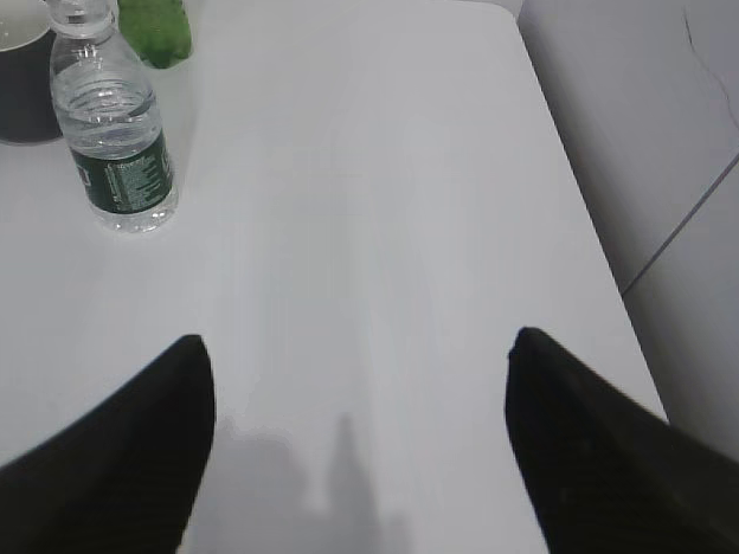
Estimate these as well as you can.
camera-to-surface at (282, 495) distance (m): 0.33
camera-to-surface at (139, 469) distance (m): 0.09
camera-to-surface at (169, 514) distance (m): 0.10
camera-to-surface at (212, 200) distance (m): 0.44
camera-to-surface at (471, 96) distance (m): 0.56
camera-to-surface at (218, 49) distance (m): 0.55
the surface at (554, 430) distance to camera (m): 0.10
